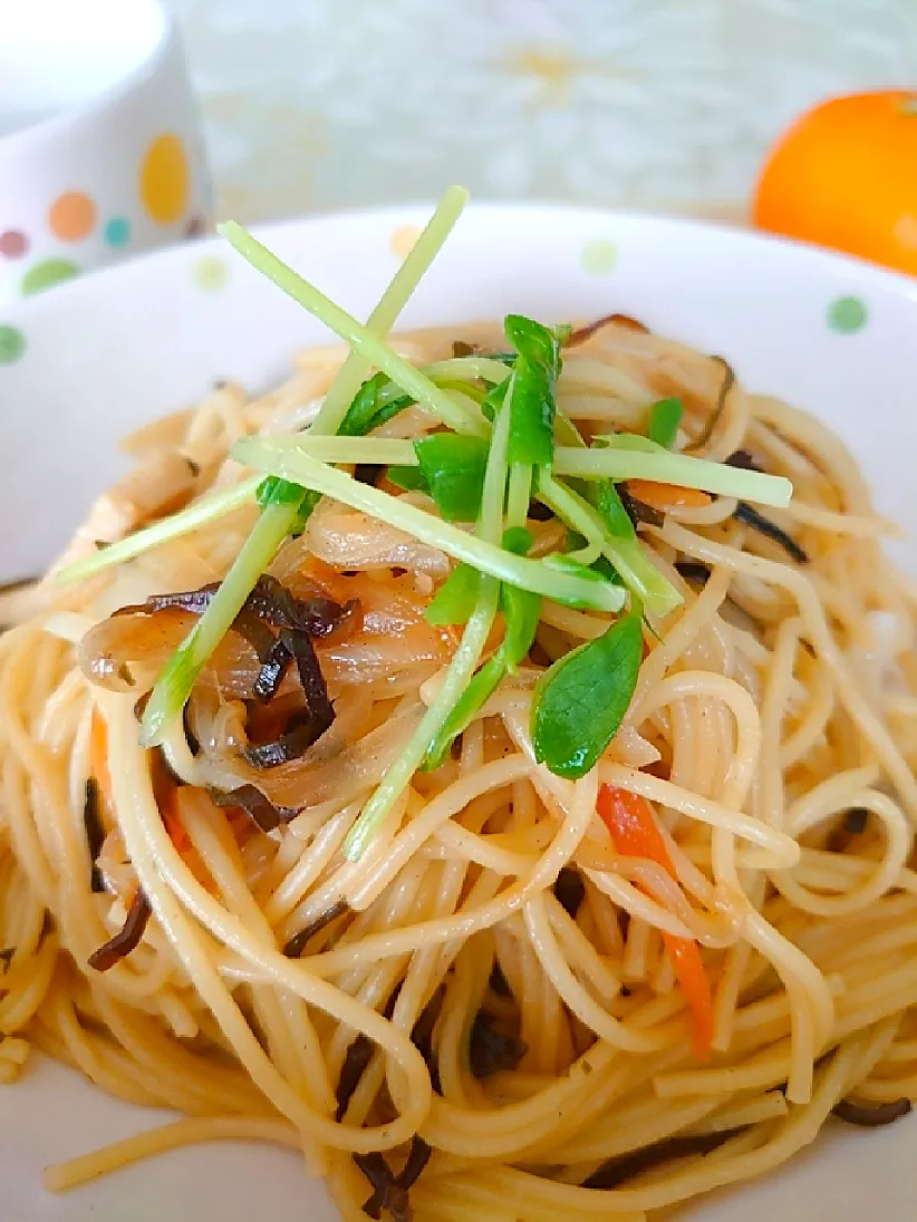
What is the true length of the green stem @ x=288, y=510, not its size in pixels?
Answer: It's 2.4 inches long.
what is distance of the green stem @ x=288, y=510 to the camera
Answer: 6.9 inches.
